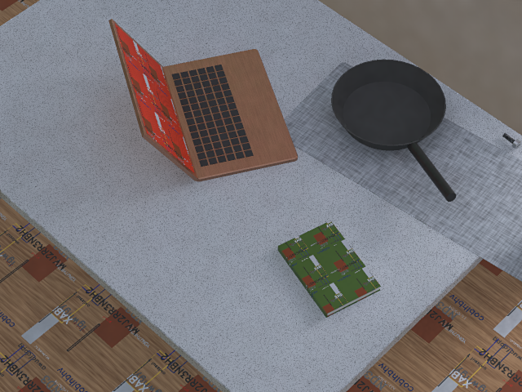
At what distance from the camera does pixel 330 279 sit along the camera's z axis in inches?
93.86

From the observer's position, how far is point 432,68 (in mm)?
3284

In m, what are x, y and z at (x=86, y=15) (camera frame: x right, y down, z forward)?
(-0.394, -0.405, 2.824)

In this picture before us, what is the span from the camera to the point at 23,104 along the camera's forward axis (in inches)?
104.87

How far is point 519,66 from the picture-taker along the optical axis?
119.41 inches

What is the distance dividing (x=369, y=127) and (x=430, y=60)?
713 millimetres

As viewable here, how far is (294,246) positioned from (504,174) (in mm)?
472

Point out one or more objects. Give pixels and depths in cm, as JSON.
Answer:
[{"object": "pan", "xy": [391, 109], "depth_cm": 265.6}, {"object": "book", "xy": [329, 269], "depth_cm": 239.9}]

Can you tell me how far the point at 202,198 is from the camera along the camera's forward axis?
8.257 ft

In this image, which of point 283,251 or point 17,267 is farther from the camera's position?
point 17,267

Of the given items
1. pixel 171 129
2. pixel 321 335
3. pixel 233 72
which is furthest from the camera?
pixel 233 72

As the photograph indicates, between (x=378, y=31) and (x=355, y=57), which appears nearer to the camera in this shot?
(x=355, y=57)

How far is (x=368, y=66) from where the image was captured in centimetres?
268.5

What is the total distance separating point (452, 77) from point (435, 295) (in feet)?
3.317

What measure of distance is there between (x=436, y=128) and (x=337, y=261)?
1.237ft

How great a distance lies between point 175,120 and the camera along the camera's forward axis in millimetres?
2597

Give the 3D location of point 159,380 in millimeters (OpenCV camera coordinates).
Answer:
(-252, 458, 3107)

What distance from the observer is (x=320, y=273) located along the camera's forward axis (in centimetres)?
239.2
